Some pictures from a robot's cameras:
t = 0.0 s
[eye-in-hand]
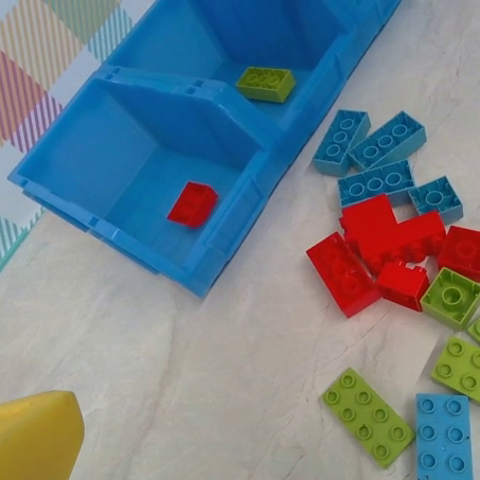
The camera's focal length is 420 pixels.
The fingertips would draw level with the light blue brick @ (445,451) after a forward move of 0.104 m.
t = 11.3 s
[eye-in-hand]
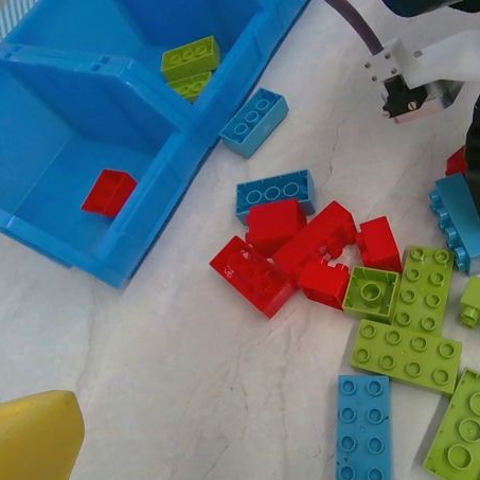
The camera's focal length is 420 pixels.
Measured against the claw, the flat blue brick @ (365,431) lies right.
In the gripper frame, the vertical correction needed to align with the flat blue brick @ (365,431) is 0.128 m down.
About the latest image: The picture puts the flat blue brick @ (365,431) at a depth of 0.244 m.
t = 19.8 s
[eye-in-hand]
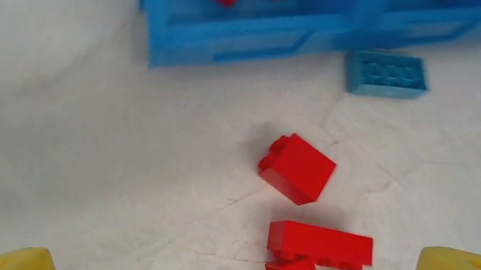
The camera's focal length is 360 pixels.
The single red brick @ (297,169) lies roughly 0.158 m from the fingertips.
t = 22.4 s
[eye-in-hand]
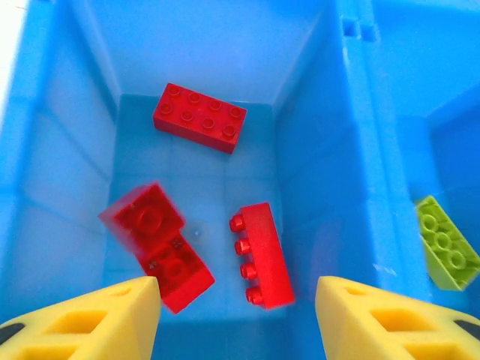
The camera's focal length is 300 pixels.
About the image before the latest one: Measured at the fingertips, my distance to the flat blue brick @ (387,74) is 0.254 m.
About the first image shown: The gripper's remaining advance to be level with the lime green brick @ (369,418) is 0.138 m.
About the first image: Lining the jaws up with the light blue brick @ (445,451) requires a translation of 0.096 m right and 0.144 m down.
